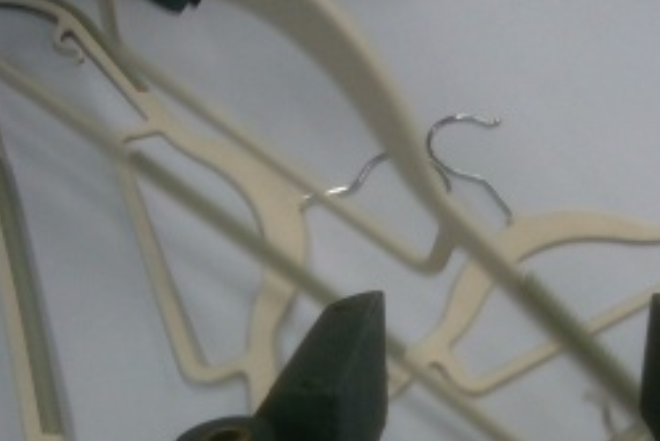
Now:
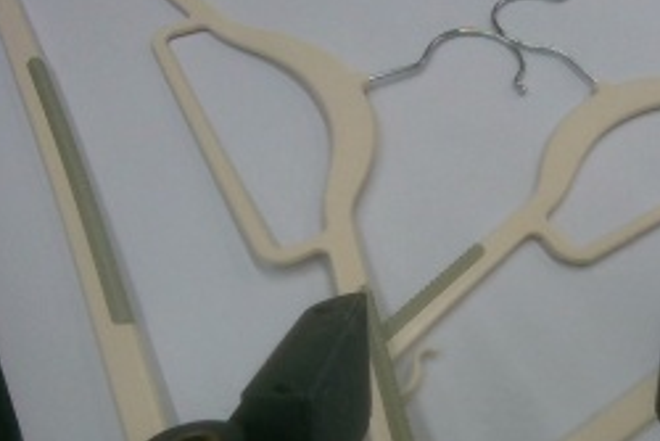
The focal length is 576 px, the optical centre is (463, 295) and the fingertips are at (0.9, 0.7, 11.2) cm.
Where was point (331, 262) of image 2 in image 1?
[249, 383]
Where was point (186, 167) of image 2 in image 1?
[127, 277]
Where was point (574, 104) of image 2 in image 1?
[490, 233]
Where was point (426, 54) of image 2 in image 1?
[361, 175]
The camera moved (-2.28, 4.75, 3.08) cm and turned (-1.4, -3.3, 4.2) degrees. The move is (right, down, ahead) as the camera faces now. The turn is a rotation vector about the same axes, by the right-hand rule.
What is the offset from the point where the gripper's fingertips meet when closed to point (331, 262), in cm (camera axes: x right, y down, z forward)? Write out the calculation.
Match in image 1: (249, 383)
Lens distortion: small
Corrected for the turn = (249, 383) rotated by (1.4, 3.3, -4.2) degrees = (293, 381)
Shift in y = 381 − 262 = 119 px
Pixels from centre = 381 − 295 = 86 px
Depth = (focal length × move down − pixels from centre × move ahead) / shift = (576 × 4.75 − 86 × 3.08) / 119 = (2736 − 264.88) / 119 = 2471.12 / 119 = 20.8 cm
Right of the camera = (x − centre x) × depth / focal length = (331 − 463) × 20.8 / 576 = -4.8 cm
Down from the camera = (y − centre y) × depth / focal length = (262 − 295) × 20.8 / 576 = -1.2 cm
Offset = (right, down, depth) − fingertips = (-4.8, -1.2, 20.8) − (0.9, 0.7, 11.2) = (-5.7, -1.9, 9.6) cm
Between the fingers? no
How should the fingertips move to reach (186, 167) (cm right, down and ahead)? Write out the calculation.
Match in image 1: (127, 277)
Lens distortion: small
Corrected for the turn = (127, 277) rotated by (1.4, 3.3, -4.2) degrees = (169, 286)
Shift in y = 286 − 167 = 119 px
Pixels from centre = 286 − 295 = -9 px
Depth = (focal length × move down − pixels from centre × move ahead) / shift = (576 × 4.75 − (-9) × 3.08) / 119 = (2736 − (-27.72)) / 119 = 2763.72 / 119 = 23.2 cm
Right of the camera = (x − centre x) × depth / focal length = (186 − 463) × 23.2 / 576 = -11.2 cm
Down from the camera = (y − centre y) × depth / focal length = (167 − 295) × 23.2 / 576 = -5.2 cm
Offset = (right, down, depth) − fingertips = (-11.2, -5.2, 23.2) − (0.9, 0.7, 11.2) = (-12.1, -5.9, 12.0) cm
Between the fingers? no
